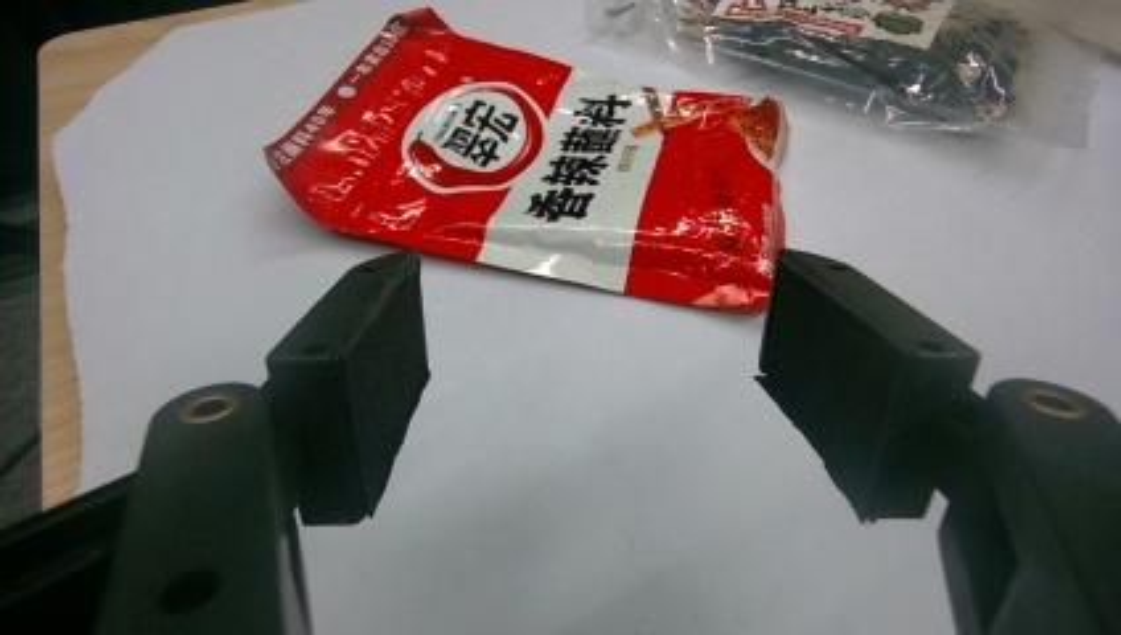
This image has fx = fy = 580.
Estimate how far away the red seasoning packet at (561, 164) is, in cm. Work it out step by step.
Physical size ≈ 21.4 cm
Edge pixels: (315, 103), (782, 220)
Size in the image = √((782 − 315)² + (220 − 103)²) = 481 px
Depth = focal length × physical size ÷ size in the image = 580 × 21.4 ÷ 481 = 25.8 cm
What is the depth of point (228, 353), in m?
0.20
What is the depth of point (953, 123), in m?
0.28
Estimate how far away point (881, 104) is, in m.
0.29
